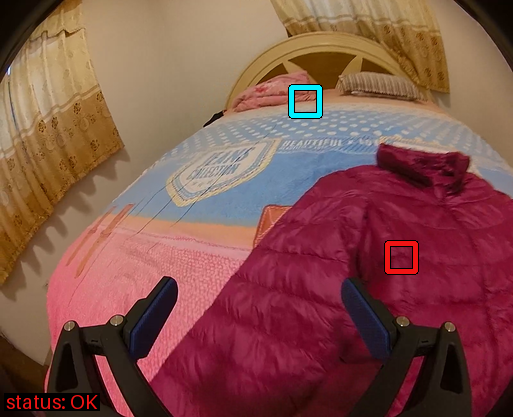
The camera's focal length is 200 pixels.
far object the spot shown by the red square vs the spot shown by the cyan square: the spot shown by the cyan square
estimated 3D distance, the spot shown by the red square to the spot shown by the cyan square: 46 inches
